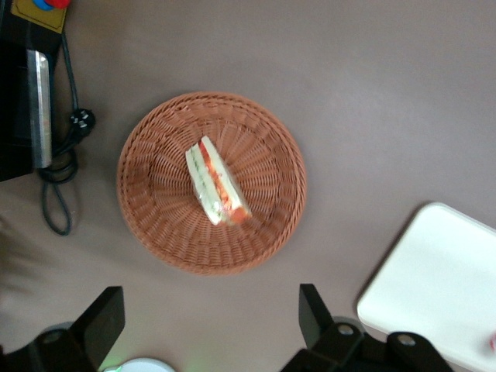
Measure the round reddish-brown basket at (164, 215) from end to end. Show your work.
Real size ~ 29.0 cm
Opposite edges: (117, 183), (305, 183)
Apparent size = 305 - 117 = 188 px
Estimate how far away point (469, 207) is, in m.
0.532
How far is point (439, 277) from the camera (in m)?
0.565
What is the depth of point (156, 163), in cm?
50.0
